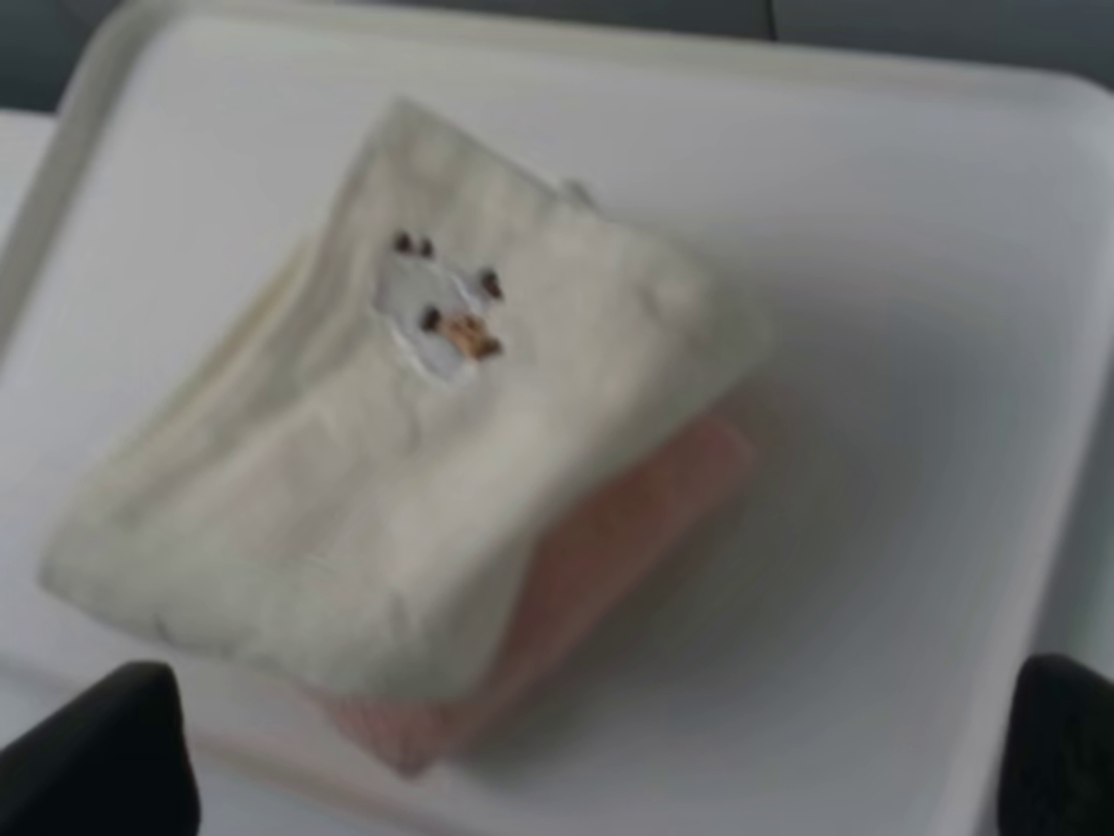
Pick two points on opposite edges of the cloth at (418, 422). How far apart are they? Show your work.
Real size ≈ 14.1 cm
Edge pixels: (226, 656), (593, 212)
Apparent size = √((593 - 226)² + (656 - 212)²) = 576 px
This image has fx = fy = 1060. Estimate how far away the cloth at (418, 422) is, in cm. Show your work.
Distance from the camera = focal length · real size / apparent size = 1060 · 14.1 / 576 = 25.9 cm
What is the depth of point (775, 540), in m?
0.320
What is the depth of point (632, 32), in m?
0.387
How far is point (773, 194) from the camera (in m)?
0.350
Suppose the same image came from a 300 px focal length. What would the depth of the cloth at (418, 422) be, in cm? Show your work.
Distance from the camera = focal length · real size / apparent size = 300 · 14.1 / 576 = 7.3 cm
